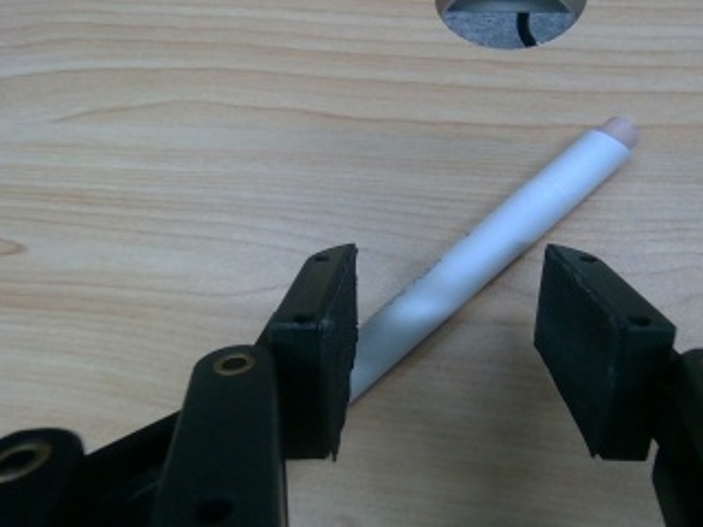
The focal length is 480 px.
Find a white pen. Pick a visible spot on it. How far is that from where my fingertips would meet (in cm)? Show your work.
Where the fingertips would meet: at (439, 290), depth ~ 11.2 cm
White pen: at (497, 236), depth ~ 11.7 cm
Ahead = object depth - fingertip depth = 11.7 - 11.2 = 0.5 cm
Right of the fingertips ~ 1.5 cm
Down from the fingertips ~ -1.3 cm
Total distance = sqrt(ahead**2 + right**2 + down**2) = sqrt(0.5**2 + 1.5**2 + (-1.3)**2) = 2.0 cm
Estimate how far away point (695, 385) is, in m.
0.063
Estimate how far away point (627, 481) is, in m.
0.104
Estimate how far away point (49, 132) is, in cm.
15.9
